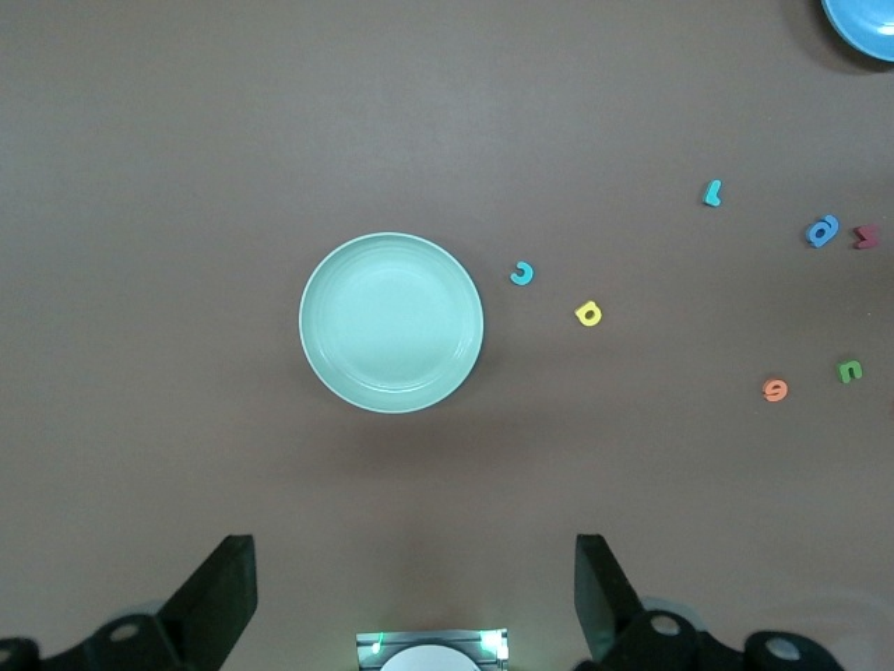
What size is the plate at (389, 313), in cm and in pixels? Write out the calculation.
True size ~ 19.6 cm
Edge pixels: (299, 322), (482, 322)
Apparent size = 482 - 299 = 183 px
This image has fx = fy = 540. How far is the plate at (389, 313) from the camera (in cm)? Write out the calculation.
Distance = focal length * true size / apparent size = 540 * 19.6 / 183 = 57.8 cm
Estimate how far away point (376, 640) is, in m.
0.698
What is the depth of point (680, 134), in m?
0.567
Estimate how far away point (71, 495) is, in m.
0.649
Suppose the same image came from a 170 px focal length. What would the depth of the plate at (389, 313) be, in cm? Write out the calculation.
Distance = focal length * true size / apparent size = 170 * 19.6 / 183 = 18.2 cm
